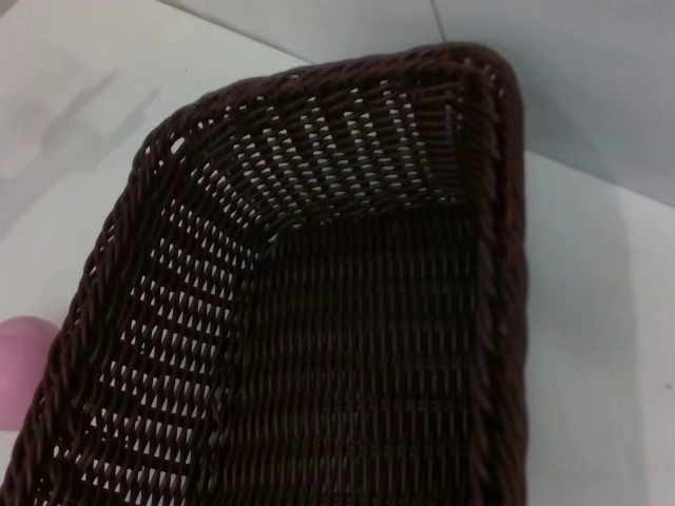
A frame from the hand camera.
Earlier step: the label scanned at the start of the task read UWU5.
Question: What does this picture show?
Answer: It shows an empty dark brown woven basket on a white surface, with part of a pink object at the left edge.

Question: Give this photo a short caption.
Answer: Empty dark brown woven basket

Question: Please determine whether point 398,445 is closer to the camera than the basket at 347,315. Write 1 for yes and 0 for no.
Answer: 1

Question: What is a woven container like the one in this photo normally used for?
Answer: Holding or storing things

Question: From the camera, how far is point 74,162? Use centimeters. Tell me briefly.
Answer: In camera coordinates, point 74,162 has a depth of 60.4 centimeters.

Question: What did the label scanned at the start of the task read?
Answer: The label read UWU5.

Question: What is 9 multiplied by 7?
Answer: 63

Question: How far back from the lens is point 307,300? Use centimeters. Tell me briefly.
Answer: The z-distance from the camera to point 307,300 is 43.3 centimeters.

